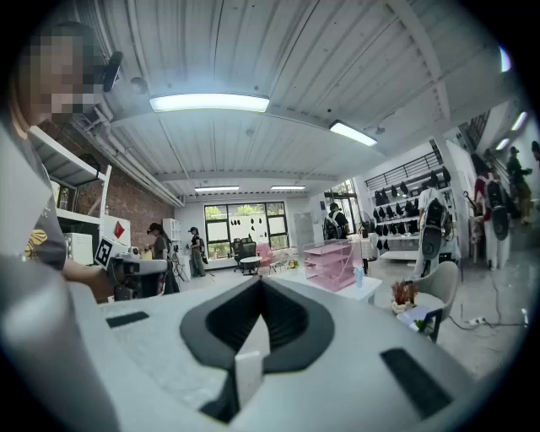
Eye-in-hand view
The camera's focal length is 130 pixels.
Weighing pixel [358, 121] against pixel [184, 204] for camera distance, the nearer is pixel [358, 121].
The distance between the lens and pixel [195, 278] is 3.57 m.
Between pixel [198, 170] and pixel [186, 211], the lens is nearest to pixel [198, 170].
